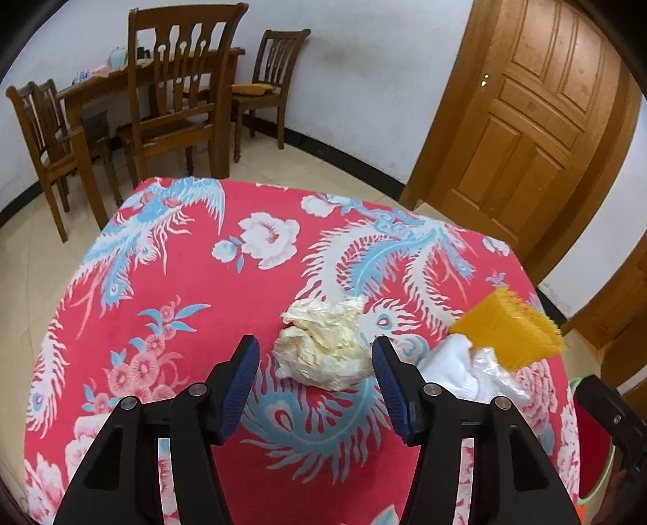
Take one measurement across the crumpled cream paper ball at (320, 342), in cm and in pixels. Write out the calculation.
True size ≈ 5.4 cm
Endpoints: (316, 299), (326, 390)
Apparent size = √((326 - 316)² + (390 - 299)²) = 92 px
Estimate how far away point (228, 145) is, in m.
1.126
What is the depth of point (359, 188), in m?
1.431
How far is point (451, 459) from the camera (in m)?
0.043
